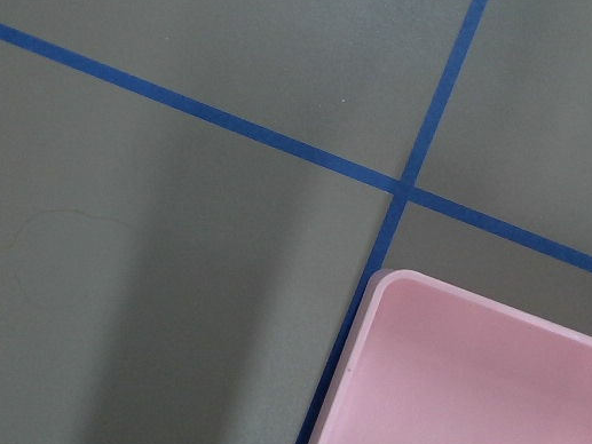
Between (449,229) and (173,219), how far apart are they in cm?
18.5

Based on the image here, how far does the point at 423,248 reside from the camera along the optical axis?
35.2 centimetres

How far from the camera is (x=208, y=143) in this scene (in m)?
0.36

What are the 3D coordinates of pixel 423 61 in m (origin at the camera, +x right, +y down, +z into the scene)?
(0.085, -0.108, 0.348)

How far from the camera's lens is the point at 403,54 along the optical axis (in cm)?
34.9

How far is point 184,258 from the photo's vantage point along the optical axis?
1.180ft

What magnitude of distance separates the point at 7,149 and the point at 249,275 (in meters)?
0.18

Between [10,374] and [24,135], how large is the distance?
0.16m

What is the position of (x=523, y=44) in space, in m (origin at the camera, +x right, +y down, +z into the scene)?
(0.153, -0.120, 0.345)

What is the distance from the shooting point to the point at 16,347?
0.37 m

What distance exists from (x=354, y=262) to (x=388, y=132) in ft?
0.30

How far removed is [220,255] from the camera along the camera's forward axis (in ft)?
1.18

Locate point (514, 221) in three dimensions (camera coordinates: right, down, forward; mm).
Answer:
(146, 0, 348)

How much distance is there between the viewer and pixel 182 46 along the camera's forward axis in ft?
1.17

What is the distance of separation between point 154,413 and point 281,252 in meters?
0.14

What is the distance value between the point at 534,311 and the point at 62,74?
35.4 centimetres

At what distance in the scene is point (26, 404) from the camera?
1.205ft

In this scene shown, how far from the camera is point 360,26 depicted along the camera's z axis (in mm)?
350
